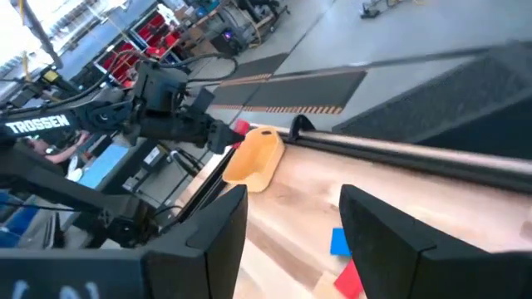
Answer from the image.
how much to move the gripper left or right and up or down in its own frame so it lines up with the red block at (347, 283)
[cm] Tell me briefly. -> Move 8.8cm right and 22.0cm down.
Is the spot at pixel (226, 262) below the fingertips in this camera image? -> Yes.
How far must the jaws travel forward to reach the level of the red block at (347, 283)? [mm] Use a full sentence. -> Measured along the approach axis, the fingertips are short of the red block at (347, 283) by 163mm.
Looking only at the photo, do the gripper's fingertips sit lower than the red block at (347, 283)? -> No.
